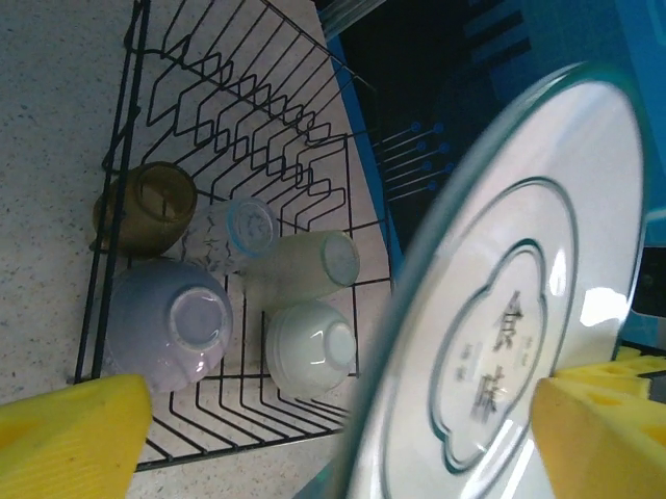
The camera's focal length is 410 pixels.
**Question:** Which sideways direction, left or right, would not bring the gripper nearer to the brown cup as the camera sees it?
**Answer:** right

**Question:** Would cropping away the left half of the photo leave the part of the lilac bowl at x=168, y=327 in it?
**Answer:** no

**Question:** In a sideways sweep starting at the far left edge of the camera view, does the gripper line up with the brown cup before or after its current spot?
**Answer:** before

